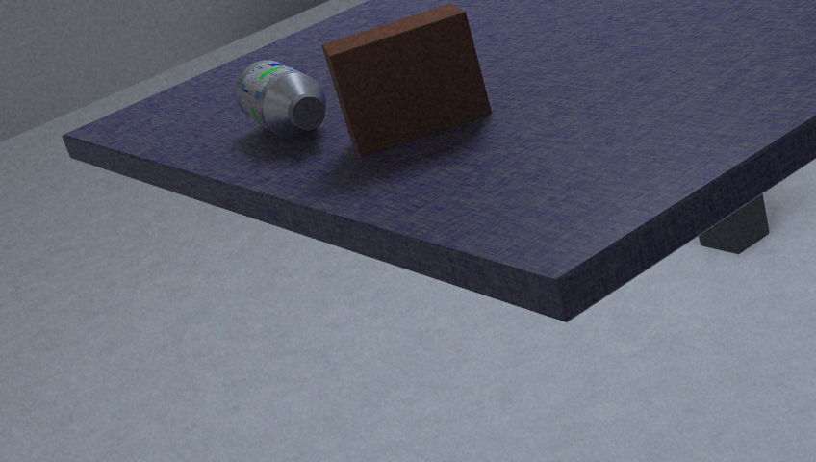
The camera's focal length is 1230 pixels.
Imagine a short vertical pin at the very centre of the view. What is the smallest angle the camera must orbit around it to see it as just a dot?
68 deg
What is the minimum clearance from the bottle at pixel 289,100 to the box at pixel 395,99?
31 mm
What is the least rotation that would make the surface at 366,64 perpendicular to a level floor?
0 deg
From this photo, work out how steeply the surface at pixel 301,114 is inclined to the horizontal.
90 deg
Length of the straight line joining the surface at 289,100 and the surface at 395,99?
117 mm
